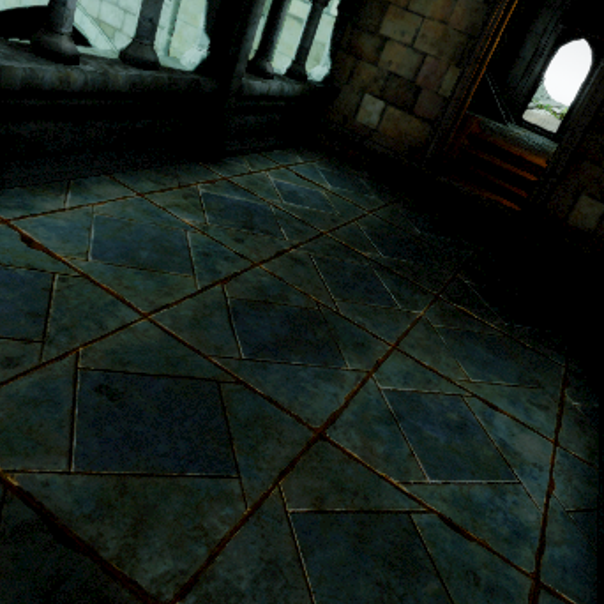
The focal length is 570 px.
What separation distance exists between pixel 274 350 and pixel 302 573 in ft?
5.27

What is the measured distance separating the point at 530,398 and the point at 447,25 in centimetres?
593

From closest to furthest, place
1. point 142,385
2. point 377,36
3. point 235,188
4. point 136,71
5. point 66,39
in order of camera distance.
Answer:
point 142,385 → point 66,39 → point 136,71 → point 235,188 → point 377,36

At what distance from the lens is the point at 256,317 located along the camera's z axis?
423 cm

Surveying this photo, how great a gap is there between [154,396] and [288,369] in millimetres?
951

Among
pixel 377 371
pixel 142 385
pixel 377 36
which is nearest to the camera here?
pixel 142 385

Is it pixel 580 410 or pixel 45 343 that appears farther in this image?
pixel 580 410

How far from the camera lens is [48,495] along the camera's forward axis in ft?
8.28

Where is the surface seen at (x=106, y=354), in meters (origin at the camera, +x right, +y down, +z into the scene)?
(-1.12, 0.29, 3.36)

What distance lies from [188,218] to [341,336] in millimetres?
1902

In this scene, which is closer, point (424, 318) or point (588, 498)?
point (588, 498)

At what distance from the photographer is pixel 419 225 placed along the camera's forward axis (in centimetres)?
745

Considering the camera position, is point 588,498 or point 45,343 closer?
point 45,343

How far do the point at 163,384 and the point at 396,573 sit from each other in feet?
5.19

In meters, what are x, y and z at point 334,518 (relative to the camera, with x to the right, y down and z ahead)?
(0.17, 1.08, 2.93)

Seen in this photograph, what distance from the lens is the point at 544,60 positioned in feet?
44.9

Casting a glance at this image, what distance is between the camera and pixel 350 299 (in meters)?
4.97

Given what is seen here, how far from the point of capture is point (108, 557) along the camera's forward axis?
2.39 meters

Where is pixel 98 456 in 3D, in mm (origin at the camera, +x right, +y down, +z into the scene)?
(-952, 716, 2768)

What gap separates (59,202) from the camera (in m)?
4.66

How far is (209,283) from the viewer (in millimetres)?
4397

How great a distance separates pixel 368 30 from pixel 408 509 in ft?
25.1

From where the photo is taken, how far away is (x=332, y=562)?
107 inches
